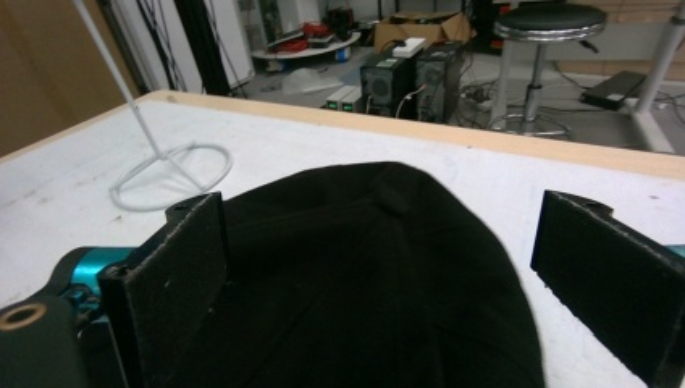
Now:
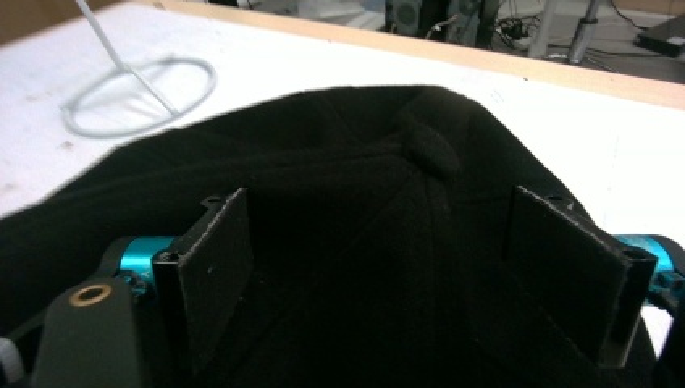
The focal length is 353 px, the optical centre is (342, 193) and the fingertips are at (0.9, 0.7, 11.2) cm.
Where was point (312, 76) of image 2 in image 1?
[308, 153]
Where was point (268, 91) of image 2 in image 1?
[275, 167]
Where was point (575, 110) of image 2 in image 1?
[507, 169]
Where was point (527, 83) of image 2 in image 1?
[471, 150]
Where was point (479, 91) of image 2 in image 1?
[434, 158]
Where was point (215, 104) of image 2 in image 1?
[234, 180]
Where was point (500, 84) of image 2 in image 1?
[450, 152]
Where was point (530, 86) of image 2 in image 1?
[473, 152]
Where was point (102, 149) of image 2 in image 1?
[148, 220]
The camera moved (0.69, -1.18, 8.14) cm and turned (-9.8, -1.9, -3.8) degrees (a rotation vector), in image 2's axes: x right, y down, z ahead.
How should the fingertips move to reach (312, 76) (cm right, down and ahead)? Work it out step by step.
Match in image 1: (308, 153)
Lens distortion: small
With the camera's turn undone = (308, 153) rotated by (9.8, 1.9, 3.8) degrees = (324, 88)
Parallax in x = 324 - 312 = 12 px
Pixels from centre = 324 - 342 = -18 px
Depth = (focal length * move right - pixels from centre * move ahead) / parallax = (353 * 0.69 - (-18) * 8.14) / 12 = (243.57 - (-146.52)) / 12 = 390.09 / 12 = 32.5 cm
Right of the camera = (x - centre x) * depth / focal length = (312 - 342) * 32.5 / 353 = -2.8 cm
Down from the camera = (y - centre y) * depth / focal length = (76 - 193) * 32.5 / 353 = -10.8 cm
Offset = (right, down, depth) - fingertips = (-2.8, -10.8, 32.5) - (0.9, 0.7, 11.2) = (-3.7, -11.5, 21.3) cm
Between the fingers? no
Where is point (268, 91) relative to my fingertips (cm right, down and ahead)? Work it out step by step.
Match in image 1: (275, 167)
Lens distortion: small
With the camera's turn undone = (275, 167) rotated by (9.8, 1.9, 3.8) degrees = (289, 101)
Parallax in x = 289 - 268 = 21 px
Pixels from centre = 289 - 342 = -53 px
Depth = (focal length * move right - pixels from centre * move ahead) / parallax = (353 * 0.69 - (-53) * 8.14) / 21 = (243.57 - (-431.42)) / 21 = 674.99 / 21 = 32.1 cm
Right of the camera = (x - centre x) * depth / focal length = (268 - 342) * 32.1 / 353 = -6.7 cm
Down from the camera = (y - centre y) * depth / focal length = (91 - 193) * 32.1 / 353 = -9.3 cm
Offset = (right, down, depth) - fingertips = (-6.7, -9.3, 32.1) - (0.9, 0.7, 11.2) = (-7.6, -10.0, 20.9) cm
Between the fingers? no
